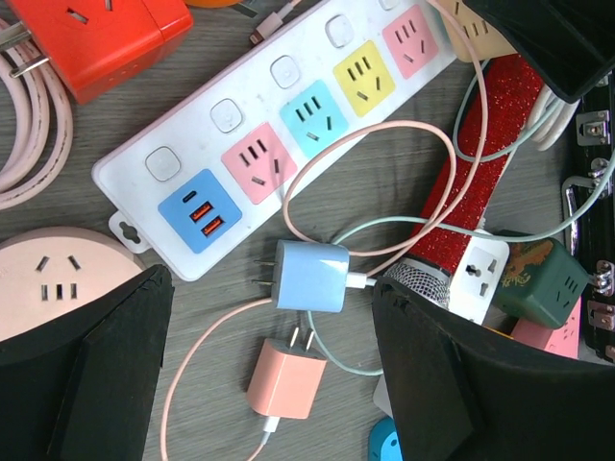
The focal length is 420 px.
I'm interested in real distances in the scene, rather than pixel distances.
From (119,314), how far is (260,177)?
0.14 metres

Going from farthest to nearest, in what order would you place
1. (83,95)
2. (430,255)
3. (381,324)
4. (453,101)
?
(453,101) → (430,255) → (83,95) → (381,324)

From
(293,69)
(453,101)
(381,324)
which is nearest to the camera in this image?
(381,324)

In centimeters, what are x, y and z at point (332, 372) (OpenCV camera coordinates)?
(1.9, 10.6, 31.3)

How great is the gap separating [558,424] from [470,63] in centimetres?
31.8

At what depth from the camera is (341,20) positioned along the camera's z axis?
0.780 ft

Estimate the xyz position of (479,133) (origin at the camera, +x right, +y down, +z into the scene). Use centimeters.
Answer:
(12.1, -6.8, 30.1)

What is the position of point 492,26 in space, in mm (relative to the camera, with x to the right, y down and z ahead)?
(104, -115, 239)

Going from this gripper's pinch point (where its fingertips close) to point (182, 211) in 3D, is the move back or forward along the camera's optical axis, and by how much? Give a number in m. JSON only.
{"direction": "forward", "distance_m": 0.064}

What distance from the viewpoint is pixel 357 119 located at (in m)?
0.25

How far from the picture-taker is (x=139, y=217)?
0.20 meters

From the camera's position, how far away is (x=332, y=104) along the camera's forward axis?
243 millimetres

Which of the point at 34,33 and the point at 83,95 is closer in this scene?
the point at 34,33

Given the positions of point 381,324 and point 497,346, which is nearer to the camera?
point 497,346

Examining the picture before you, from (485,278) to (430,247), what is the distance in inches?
2.65

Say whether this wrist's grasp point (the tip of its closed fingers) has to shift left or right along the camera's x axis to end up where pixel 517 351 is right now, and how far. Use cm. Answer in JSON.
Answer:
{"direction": "right", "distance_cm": 5.2}

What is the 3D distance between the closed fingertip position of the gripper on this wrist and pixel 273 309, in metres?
0.14

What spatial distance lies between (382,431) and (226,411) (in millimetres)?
132

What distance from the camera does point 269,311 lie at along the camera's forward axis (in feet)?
0.92

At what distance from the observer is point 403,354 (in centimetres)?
11.5

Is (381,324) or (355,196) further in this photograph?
(355,196)

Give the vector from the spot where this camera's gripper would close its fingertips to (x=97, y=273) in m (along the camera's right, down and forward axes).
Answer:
(-0.092, 0.003, 0.051)

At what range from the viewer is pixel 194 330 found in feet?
0.84

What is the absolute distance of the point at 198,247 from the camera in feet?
0.72

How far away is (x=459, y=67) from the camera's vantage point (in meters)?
0.32

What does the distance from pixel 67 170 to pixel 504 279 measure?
0.31 m
